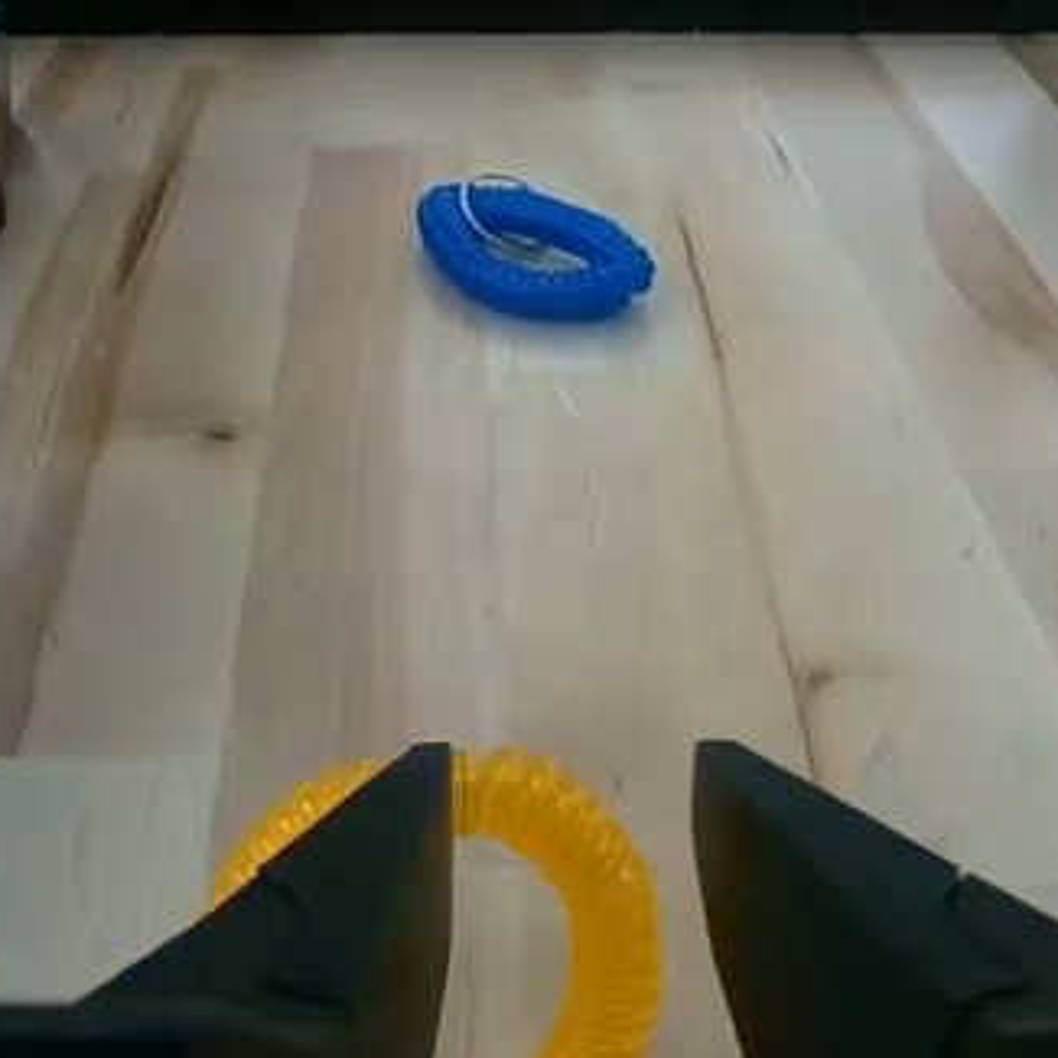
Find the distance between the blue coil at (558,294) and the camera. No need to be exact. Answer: Around 23 cm
